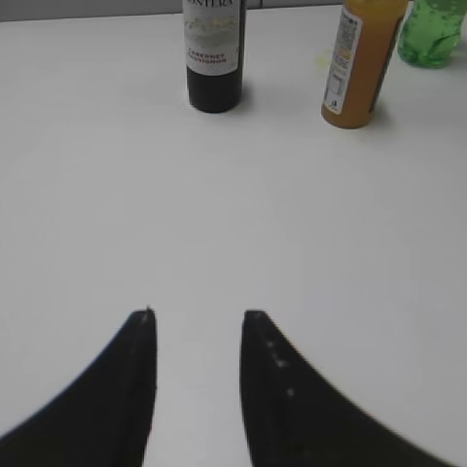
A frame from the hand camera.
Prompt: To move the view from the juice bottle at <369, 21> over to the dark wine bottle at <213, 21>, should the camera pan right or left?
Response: Left.

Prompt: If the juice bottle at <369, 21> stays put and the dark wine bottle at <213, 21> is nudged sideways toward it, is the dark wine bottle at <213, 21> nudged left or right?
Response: Right.

